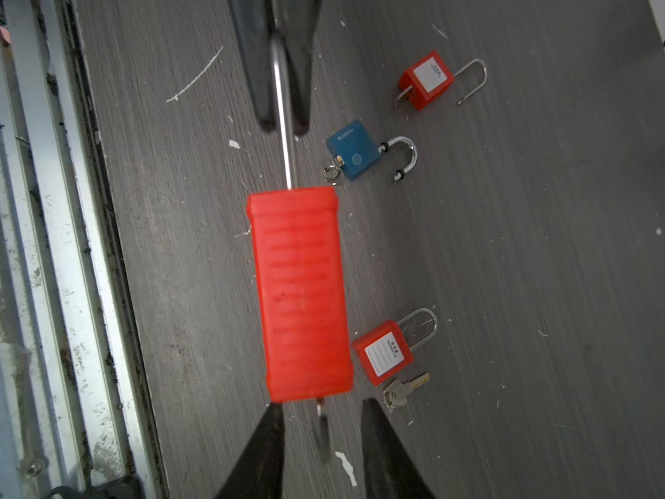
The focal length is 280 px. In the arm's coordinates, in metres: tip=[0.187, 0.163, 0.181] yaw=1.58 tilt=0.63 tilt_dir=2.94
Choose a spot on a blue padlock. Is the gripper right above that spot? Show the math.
Blue padlock: at (352, 149)
Where the gripper would land: (295, 336)
Offset right in the image ≈ 0.055 m
Offset up in the image ≈ 0.172 m
Image right, in the arm's axes = (cos(yaw), sin(yaw)) = (cos(1.58), sin(1.58)) = (-0.009, 1.000)
Image up, in the arm's axes = (-sin(yaw), cos(yaw)) = (-1.000, -0.009)
Move = offset right × image right + offset up × image up = 0.055 × (-0.009, 1.000) + 0.172 × (-1.000, -0.009) = (-0.172, 0.053) m
Target = tip + move = (0.187, 0.163) + (-0.172, 0.053) = (0.015, 0.216) m
Length of the move = √((-0.172)² + 0.053²) = 0.180 m
Lined up (within 0.02 m)? 0.180 ≥ 0.02, so no
